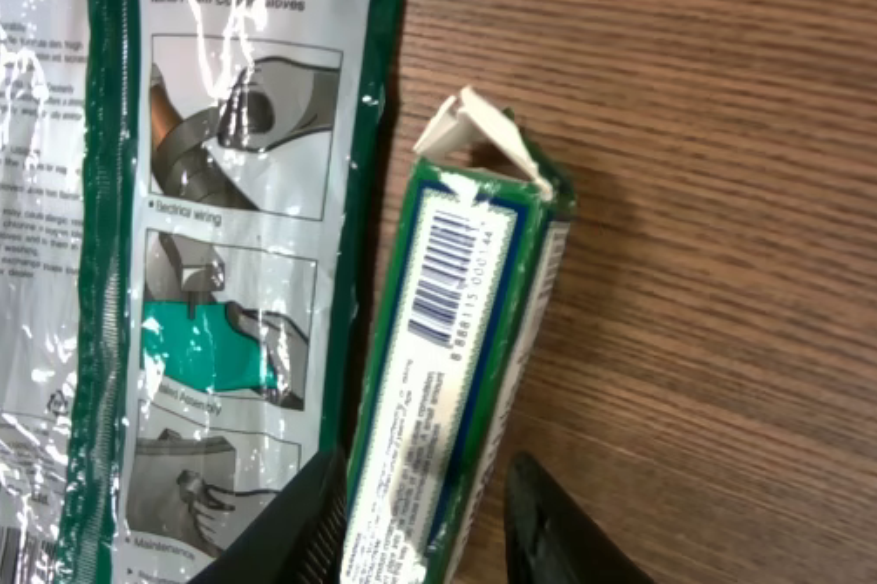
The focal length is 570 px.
Need the white barcode strip at pixel [448, 258]'s length. Answer in centimetres.
2.3 centimeters
Let me know the depth of the white barcode strip at pixel [448, 258]. Answer in centimetres.
10.0 centimeters
